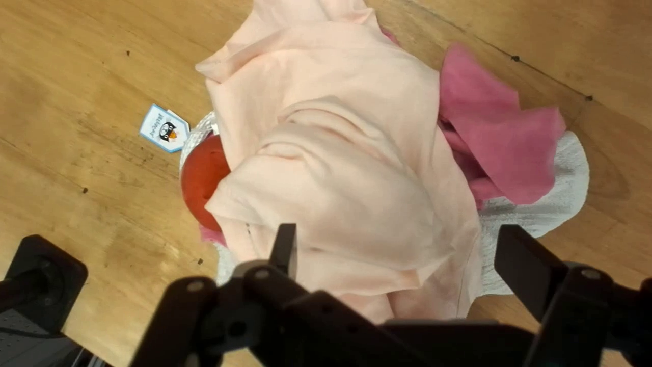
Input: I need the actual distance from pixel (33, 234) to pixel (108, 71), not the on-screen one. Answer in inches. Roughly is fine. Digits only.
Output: 8
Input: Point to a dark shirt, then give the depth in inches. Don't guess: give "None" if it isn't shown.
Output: None
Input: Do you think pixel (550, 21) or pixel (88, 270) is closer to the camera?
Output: pixel (550, 21)
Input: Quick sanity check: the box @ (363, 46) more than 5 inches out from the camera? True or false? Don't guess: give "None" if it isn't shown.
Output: None
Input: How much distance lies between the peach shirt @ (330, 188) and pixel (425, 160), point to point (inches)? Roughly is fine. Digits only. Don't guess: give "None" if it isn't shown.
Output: 3
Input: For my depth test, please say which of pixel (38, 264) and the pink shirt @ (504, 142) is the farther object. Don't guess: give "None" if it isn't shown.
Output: pixel (38, 264)
